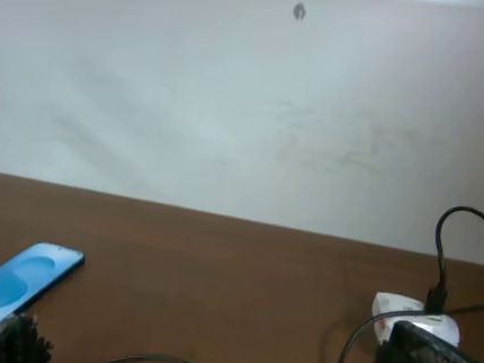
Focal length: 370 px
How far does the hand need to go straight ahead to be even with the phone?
Still 0.237 meters.
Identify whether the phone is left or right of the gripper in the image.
Left, no doubt.
